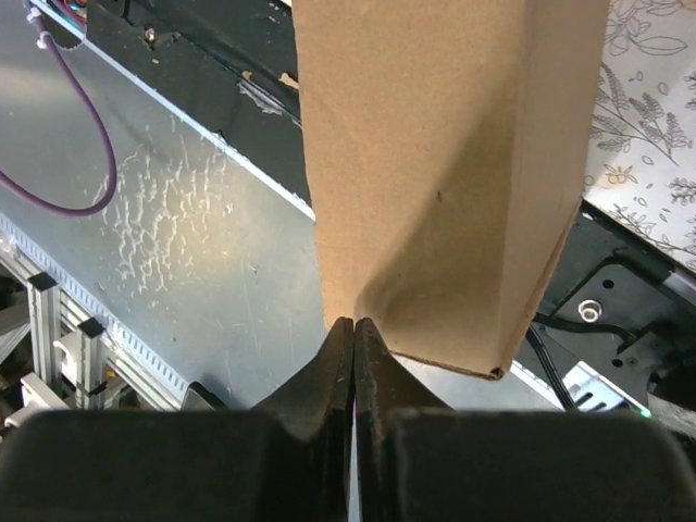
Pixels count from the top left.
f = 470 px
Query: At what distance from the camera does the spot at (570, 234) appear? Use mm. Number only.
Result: 286
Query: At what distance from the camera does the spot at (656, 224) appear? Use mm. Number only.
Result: 261
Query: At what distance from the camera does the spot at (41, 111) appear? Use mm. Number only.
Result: 528
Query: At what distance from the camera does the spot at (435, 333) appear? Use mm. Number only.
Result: 140
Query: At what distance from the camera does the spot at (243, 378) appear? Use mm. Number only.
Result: 535
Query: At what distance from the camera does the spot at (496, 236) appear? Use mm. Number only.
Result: 120
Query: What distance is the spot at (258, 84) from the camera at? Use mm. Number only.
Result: 362
